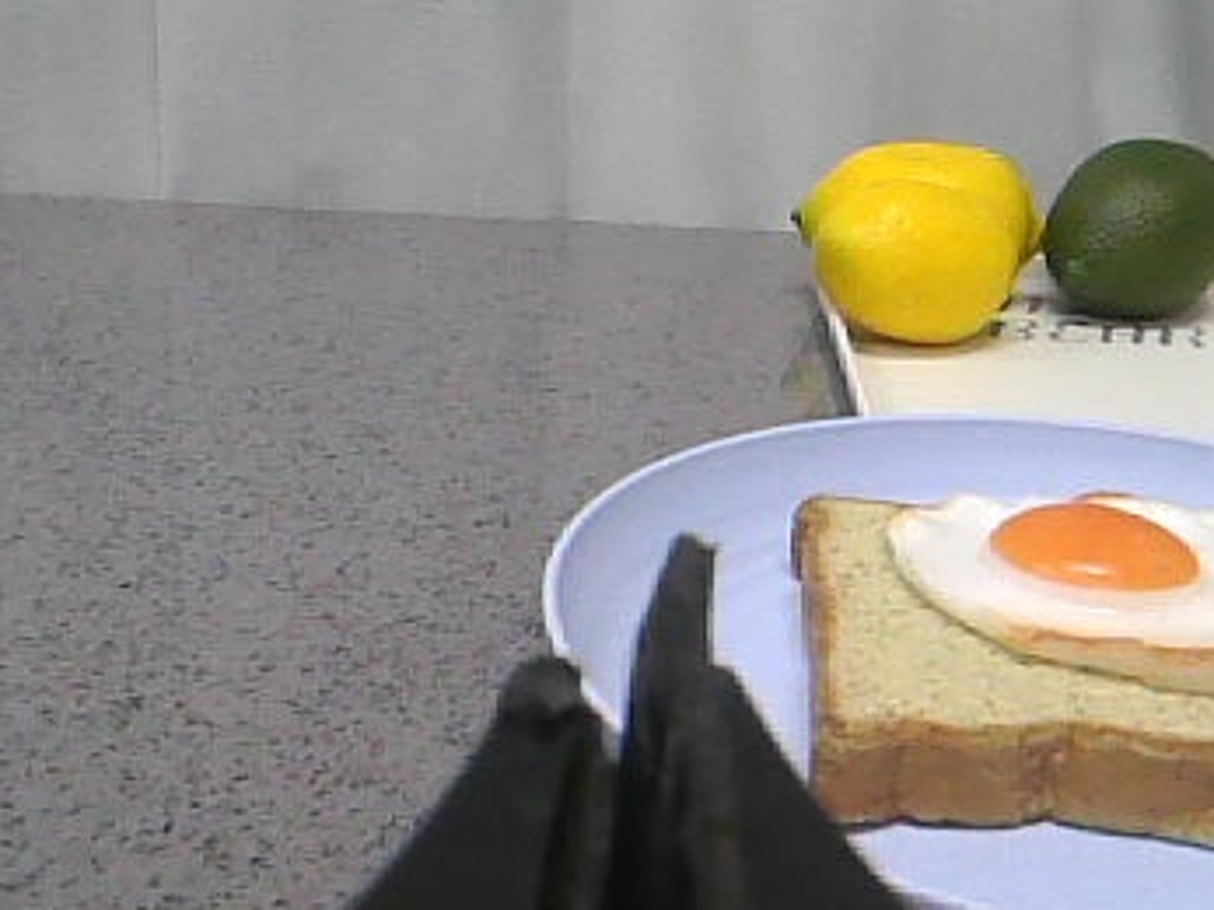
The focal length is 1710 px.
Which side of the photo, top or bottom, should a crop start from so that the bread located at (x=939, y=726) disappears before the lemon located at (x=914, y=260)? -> bottom
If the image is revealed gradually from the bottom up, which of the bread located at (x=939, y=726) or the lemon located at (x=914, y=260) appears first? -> the bread
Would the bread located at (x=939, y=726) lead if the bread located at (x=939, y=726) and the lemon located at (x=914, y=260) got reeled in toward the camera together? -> yes
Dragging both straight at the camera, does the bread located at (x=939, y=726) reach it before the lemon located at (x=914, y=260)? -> yes
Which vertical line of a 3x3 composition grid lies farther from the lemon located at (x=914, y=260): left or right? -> left
